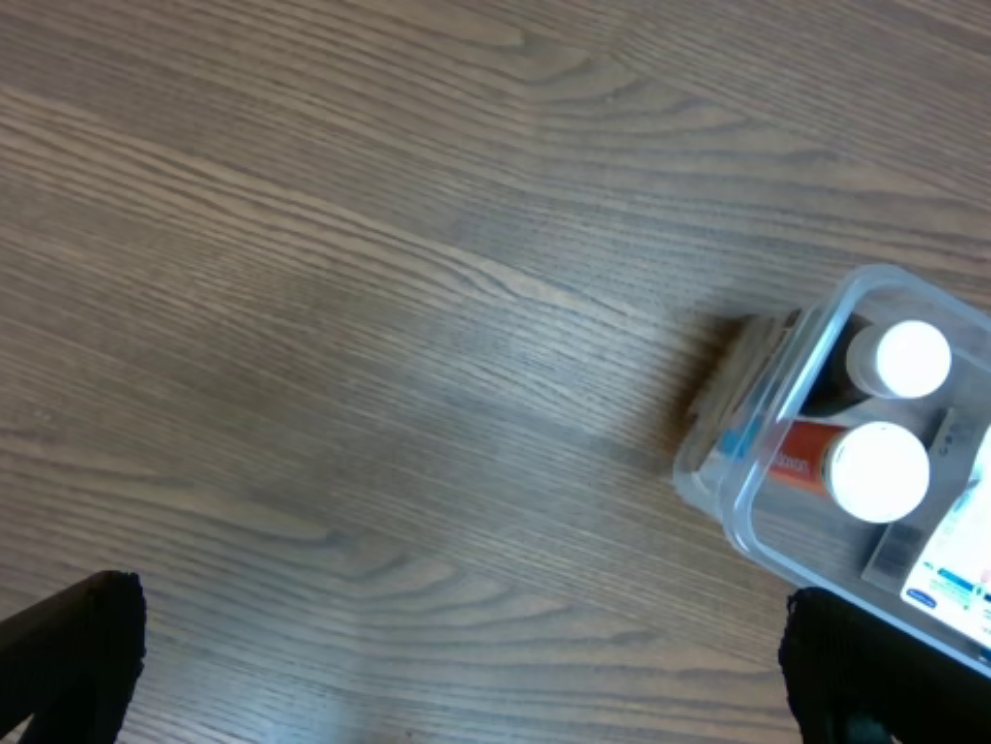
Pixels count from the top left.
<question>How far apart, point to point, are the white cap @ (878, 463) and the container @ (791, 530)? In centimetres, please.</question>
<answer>Straight line: 16.0 centimetres.</answer>
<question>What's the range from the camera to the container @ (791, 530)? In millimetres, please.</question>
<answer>Roughly 368 millimetres.</answer>
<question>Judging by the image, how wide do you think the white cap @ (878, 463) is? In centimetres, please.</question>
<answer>The white cap @ (878, 463): about 3.5 centimetres.</answer>
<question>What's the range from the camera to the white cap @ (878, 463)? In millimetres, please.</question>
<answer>Roughly 224 millimetres from the viewpoint.</answer>
